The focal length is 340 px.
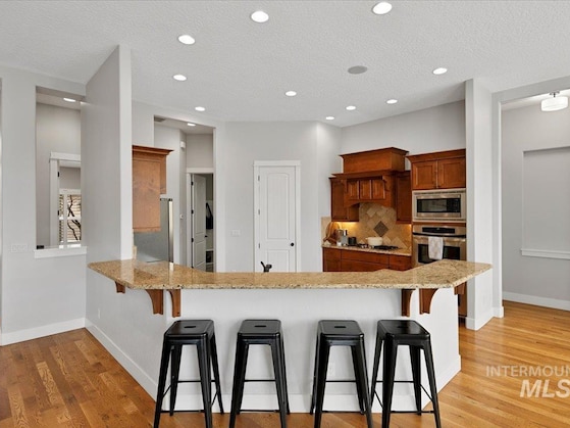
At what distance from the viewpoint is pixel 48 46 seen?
127 inches

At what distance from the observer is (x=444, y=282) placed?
212 centimetres

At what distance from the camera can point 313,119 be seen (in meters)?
5.78

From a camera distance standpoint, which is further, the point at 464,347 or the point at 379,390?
the point at 464,347

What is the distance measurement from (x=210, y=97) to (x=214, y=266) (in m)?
2.82

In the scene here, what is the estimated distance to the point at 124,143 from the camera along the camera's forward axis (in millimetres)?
3209

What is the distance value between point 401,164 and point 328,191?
4.28 feet

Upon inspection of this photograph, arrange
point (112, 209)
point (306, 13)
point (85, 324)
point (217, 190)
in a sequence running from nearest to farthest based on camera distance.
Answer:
point (306, 13), point (112, 209), point (85, 324), point (217, 190)

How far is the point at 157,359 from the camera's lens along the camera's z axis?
2.59 m

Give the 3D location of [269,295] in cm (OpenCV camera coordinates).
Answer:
(-11, 59, 248)

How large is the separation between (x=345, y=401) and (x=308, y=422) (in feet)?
0.99

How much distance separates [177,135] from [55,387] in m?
4.47

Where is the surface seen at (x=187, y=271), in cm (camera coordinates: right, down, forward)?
(-77, 45, 268)

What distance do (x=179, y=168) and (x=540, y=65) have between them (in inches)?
214

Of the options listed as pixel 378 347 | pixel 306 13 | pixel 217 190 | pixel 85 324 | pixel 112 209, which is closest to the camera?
pixel 378 347

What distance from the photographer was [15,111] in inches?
146

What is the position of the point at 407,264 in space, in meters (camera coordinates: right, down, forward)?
(1.79, 0.73, 5.01)

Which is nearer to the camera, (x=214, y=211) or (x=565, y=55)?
(x=565, y=55)

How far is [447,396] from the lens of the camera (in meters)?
2.61

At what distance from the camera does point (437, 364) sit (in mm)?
2706

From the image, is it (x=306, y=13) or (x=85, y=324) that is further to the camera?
(x=85, y=324)

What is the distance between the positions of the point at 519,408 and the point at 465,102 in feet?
11.9

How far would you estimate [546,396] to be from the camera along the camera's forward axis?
2.61 m
